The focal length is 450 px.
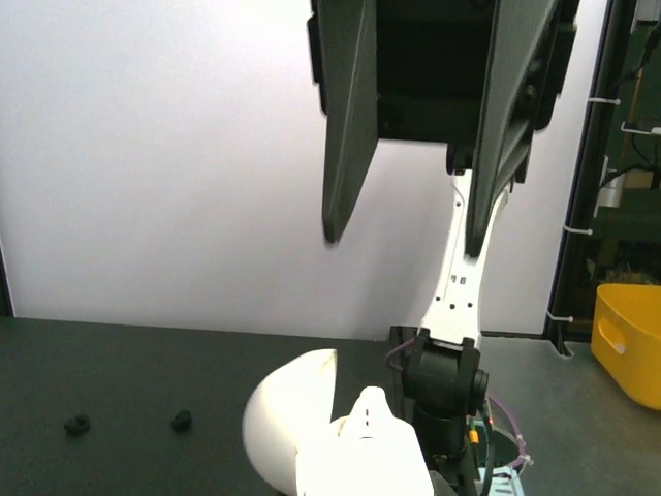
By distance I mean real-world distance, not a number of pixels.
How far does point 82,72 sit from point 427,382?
712 millimetres

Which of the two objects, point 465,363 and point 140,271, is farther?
point 140,271

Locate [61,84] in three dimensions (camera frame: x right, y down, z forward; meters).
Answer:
(-0.430, -0.263, 0.753)

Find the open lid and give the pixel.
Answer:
(286, 417)

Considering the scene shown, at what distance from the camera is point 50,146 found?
0.786 metres

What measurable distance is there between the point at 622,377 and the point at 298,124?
24.75 inches

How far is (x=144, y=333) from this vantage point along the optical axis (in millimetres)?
788

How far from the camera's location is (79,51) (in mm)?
735

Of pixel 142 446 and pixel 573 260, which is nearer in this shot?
pixel 142 446

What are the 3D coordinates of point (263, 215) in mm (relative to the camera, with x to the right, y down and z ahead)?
(-113, -56, 786)

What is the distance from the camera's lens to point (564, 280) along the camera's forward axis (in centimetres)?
74.7

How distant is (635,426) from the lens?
22.07 inches

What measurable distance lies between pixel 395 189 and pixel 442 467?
1.429 ft

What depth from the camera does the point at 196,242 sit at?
0.811m

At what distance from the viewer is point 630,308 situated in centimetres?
72.1

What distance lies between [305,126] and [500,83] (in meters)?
0.637

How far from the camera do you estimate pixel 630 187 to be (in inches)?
27.57

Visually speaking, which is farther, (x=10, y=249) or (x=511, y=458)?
(x=10, y=249)
